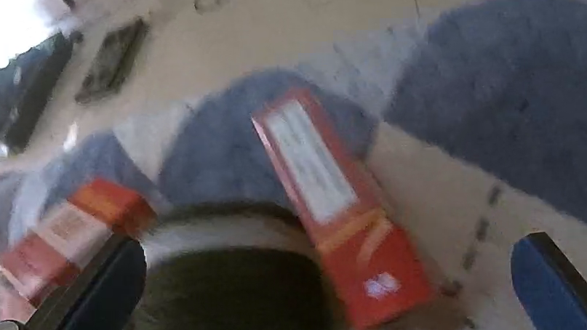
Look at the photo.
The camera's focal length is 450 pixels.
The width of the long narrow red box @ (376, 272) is 2.5 centimetres.
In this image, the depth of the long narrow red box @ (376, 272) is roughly 11.7 centimetres.
